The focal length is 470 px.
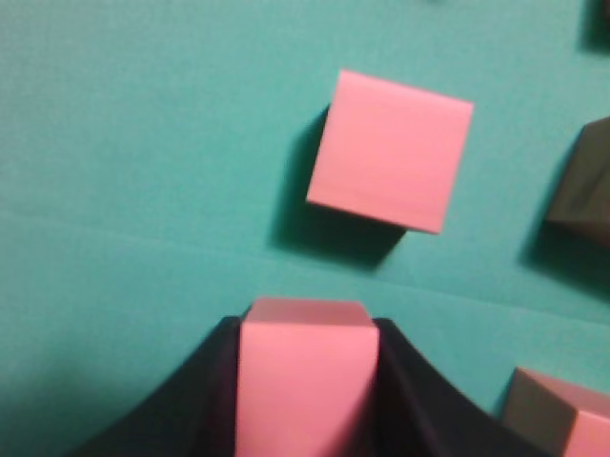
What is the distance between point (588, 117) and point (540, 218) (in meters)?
0.031

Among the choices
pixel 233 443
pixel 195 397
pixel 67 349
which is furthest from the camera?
pixel 67 349

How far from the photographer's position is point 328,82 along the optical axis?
130 mm

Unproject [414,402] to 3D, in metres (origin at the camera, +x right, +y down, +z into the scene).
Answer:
(0.018, 0.033, 0.080)

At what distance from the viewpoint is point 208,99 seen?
0.423 ft

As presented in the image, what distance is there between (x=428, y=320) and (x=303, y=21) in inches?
3.53

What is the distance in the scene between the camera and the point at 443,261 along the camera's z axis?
130 mm

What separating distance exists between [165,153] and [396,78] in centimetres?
6.7

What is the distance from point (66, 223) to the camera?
12.8 centimetres

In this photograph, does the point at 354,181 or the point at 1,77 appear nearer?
the point at 354,181

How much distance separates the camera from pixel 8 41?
0.128m

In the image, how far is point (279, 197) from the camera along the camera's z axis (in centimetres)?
12.9

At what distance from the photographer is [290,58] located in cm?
13.0

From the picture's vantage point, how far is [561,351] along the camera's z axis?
130 mm

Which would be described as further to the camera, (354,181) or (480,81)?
(480,81)

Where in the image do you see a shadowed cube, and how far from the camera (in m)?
[583,186], 0.121 m

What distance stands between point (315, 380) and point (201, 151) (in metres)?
0.068

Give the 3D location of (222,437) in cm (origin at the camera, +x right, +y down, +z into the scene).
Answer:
(-1.7, 4.6, 9.5)
